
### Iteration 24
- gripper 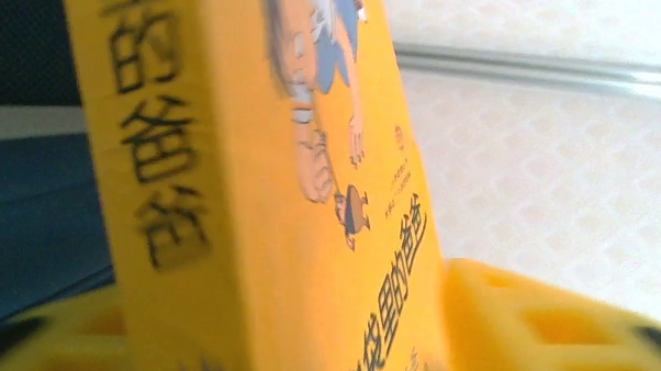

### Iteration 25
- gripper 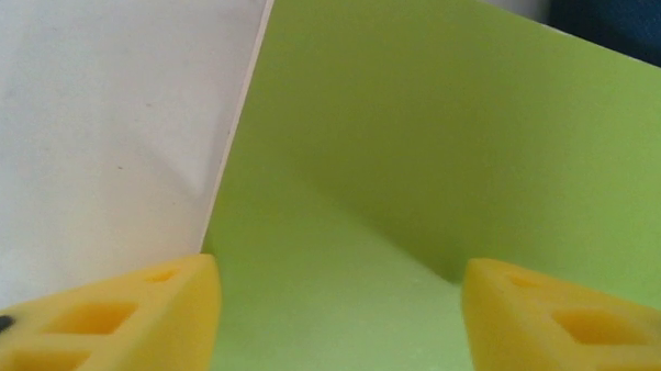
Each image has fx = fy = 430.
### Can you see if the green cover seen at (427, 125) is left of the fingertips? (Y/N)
N.

